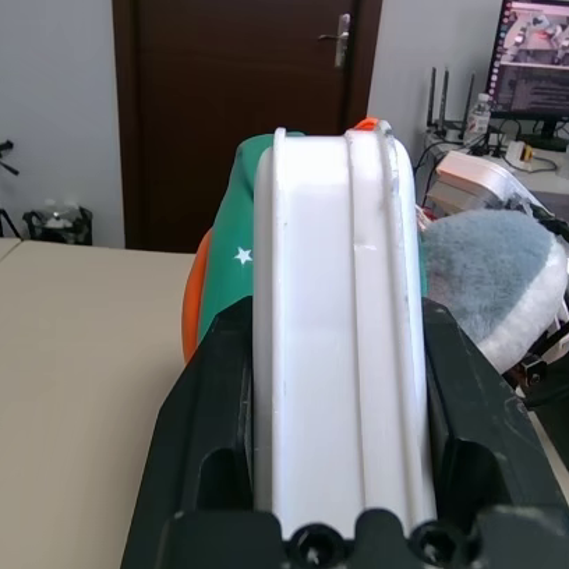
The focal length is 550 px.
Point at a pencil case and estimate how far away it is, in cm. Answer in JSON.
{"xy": [335, 331], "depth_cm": 9.2}
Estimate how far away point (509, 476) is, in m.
0.070
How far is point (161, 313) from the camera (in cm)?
59.8
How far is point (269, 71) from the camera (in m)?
2.040
